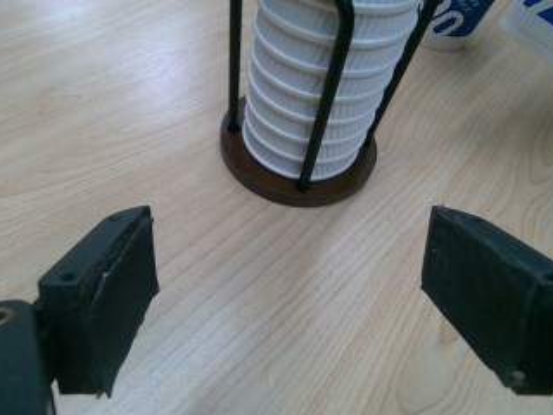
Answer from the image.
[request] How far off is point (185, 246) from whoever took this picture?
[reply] Approximately 205 mm.
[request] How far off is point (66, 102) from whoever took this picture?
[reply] Approximately 256 mm.
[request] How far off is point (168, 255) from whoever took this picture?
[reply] Approximately 200 mm.
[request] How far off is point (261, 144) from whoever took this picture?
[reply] Approximately 223 mm.
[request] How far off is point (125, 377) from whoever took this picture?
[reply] Approximately 161 mm.
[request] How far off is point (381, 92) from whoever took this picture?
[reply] Approximately 203 mm.
